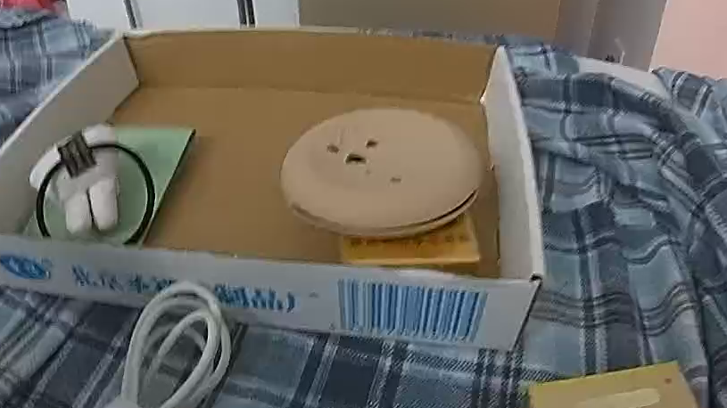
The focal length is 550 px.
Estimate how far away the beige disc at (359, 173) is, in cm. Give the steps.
Real size ≈ 8.4 cm
Opposite edges: (279, 178), (486, 167)
Size in pixels = √((486 - 279)² + (178 - 167)²) = 207 px
Depth = focal length · real size / size in pixels = 550 · 8.4 / 207 = 22.3 cm
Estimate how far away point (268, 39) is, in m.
0.31
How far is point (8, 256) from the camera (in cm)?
20.2
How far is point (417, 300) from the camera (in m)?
0.18
